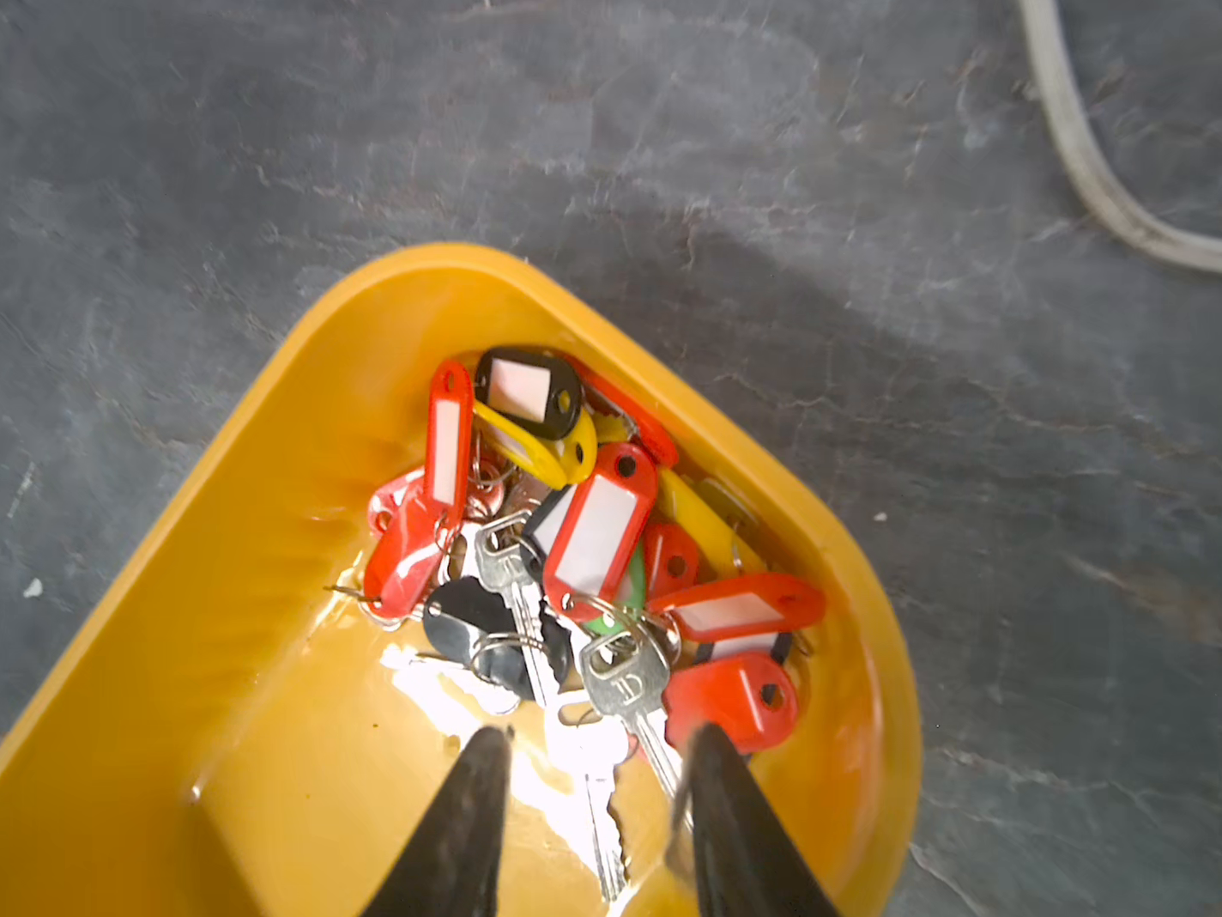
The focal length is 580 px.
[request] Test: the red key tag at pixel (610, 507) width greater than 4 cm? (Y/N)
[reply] N
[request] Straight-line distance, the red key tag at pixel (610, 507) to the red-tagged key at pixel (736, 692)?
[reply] 5.1 cm
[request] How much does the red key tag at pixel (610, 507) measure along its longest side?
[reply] 4.6 cm
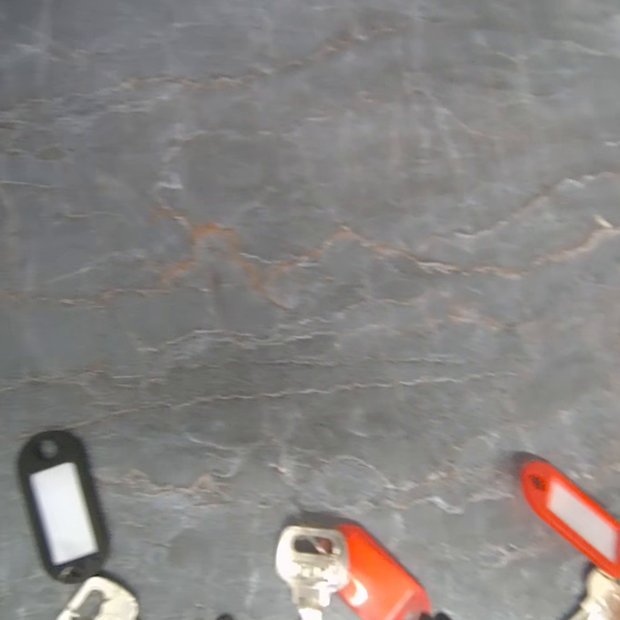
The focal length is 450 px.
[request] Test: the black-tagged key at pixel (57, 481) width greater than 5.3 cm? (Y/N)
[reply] N
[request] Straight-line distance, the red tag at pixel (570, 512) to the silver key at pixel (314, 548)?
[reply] 9.3 cm
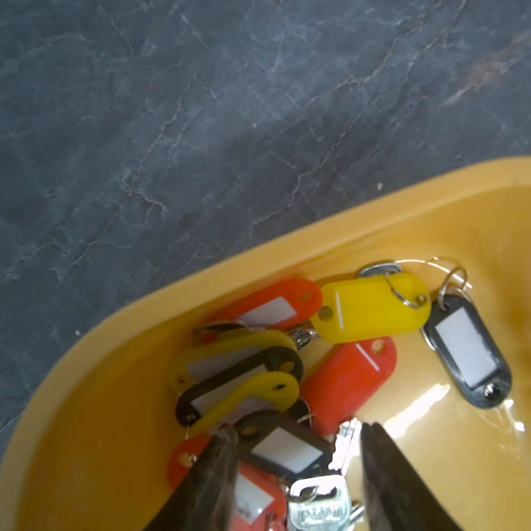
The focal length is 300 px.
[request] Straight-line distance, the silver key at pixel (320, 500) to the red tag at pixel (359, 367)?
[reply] 4.9 cm
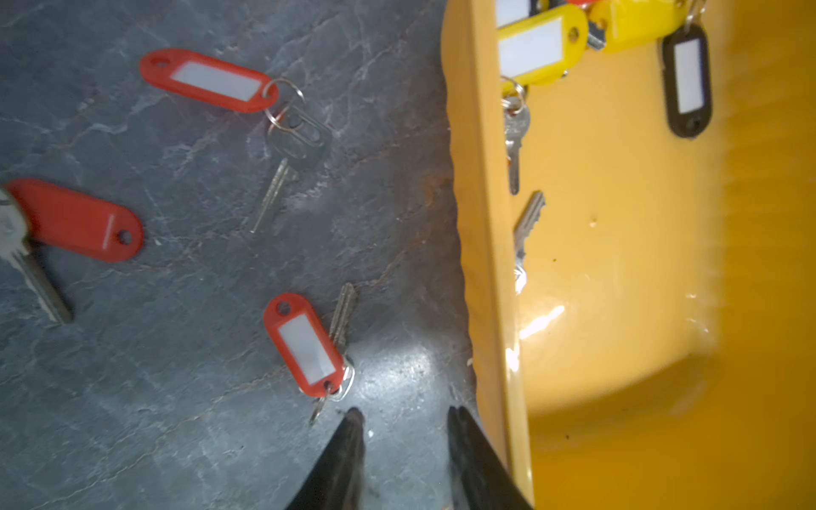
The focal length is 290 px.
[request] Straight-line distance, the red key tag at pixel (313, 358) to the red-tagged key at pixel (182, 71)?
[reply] 11.9 cm
